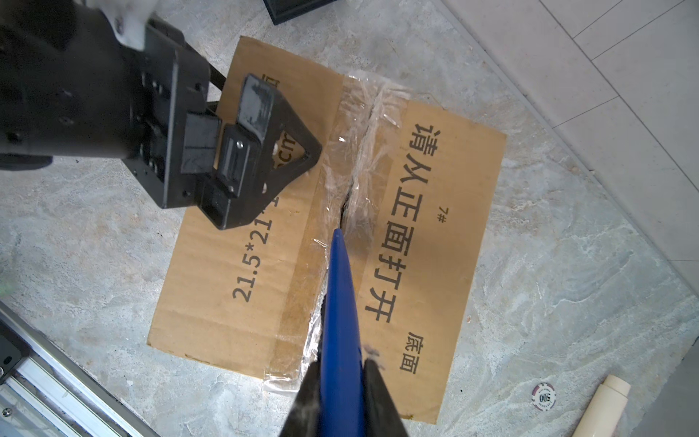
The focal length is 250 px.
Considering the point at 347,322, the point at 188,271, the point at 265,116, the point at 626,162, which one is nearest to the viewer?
the point at 347,322

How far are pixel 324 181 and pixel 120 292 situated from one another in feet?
1.11

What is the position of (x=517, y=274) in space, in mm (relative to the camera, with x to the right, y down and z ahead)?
(288, 56, 389)

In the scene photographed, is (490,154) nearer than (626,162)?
Yes

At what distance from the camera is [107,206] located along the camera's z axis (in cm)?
32.8

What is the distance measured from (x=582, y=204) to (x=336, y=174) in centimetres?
46.6

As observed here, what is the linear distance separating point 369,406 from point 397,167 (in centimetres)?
14.1

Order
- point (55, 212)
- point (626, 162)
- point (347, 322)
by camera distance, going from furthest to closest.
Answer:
1. point (626, 162)
2. point (55, 212)
3. point (347, 322)

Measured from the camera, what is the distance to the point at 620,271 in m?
0.41

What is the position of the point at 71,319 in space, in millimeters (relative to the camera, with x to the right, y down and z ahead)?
(-350, 101, 323)

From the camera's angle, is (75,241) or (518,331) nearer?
(75,241)

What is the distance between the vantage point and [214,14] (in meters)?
0.34

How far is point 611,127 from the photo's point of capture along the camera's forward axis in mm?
365

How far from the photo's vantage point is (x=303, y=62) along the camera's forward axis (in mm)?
176

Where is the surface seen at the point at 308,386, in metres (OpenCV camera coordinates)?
(-0.008, 0.042, 0.073)

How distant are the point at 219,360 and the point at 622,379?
0.62 metres

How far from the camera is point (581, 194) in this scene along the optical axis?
0.40m

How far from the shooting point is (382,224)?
17.0 cm

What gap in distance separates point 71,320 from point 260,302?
342mm

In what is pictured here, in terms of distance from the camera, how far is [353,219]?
6.64 inches

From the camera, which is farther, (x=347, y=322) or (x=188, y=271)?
(x=188, y=271)

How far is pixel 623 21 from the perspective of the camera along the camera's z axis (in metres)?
0.29

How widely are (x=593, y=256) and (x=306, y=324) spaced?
505 millimetres
